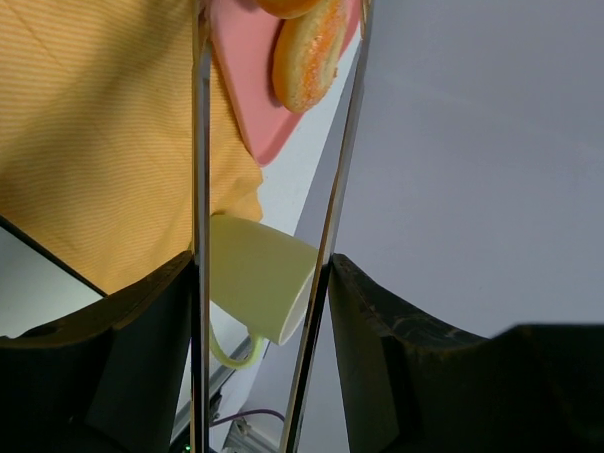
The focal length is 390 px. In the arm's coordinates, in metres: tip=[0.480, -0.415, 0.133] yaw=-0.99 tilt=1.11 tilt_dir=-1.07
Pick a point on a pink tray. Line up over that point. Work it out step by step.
Pink tray: at (245, 30)
Going straight down, the gripper lands at: (66, 171)
Offset right in the picture ≈ 0.149 m
Offset up in the picture ≈ -0.007 m (measured in the arm's xy plane; from this camera angle, the point appears above the landing spot)
Picture right, in the arm's axes = (cos(yaw), sin(yaw)) = (cos(-0.99), sin(-0.99)) = (0.549, -0.836)
Picture up, in the arm's axes = (-sin(yaw), cos(yaw)) = (0.836, 0.549)
Move = offset right × picture right + offset up × picture up = 0.149 × (0.549, -0.836) + (-0.007) × (0.836, 0.549) = (0.076, -0.128) m
Goal = tip + move = (0.480, -0.415) + (0.076, -0.128) = (0.556, -0.543) m
Length of the move = √(0.076² + (-0.128)²) = 0.149 m
Lined up before moving (within 0.02 m)? 0.149 ≥ 0.02, so no
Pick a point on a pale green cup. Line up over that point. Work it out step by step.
Pale green cup: at (262, 267)
Going straight down, the gripper lands at: (66, 171)
Offset right in the picture ≈ 0.056 m
Offset up in the picture ≈ -0.130 m
Picture right, in the arm's axes = (cos(yaw), sin(yaw)) = (cos(-0.99), sin(-0.99)) = (0.549, -0.836)
Picture up, in the arm's axes = (-sin(yaw), cos(yaw)) = (0.836, 0.549)
Move = offset right × picture right + offset up × picture up = 0.056 × (0.549, -0.836) + (-0.130) × (0.836, 0.549) = (-0.078, -0.118) m
Goal = tip + move = (0.480, -0.415) + (-0.078, -0.118) = (0.402, -0.533) m
Length of the move = √((-0.078)² + (-0.118)²) = 0.141 m
Lined up before moving (within 0.02 m)? 0.141 ≥ 0.02, so no
